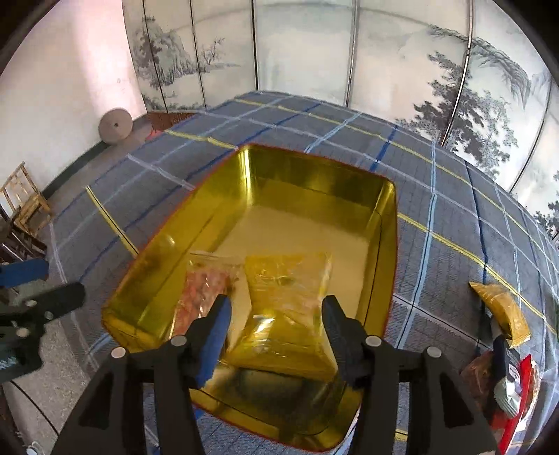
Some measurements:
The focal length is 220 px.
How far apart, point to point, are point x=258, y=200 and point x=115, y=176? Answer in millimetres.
about 289 mm
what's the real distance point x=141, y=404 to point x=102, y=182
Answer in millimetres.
about 407 mm
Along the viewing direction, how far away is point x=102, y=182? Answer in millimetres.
about 293 mm
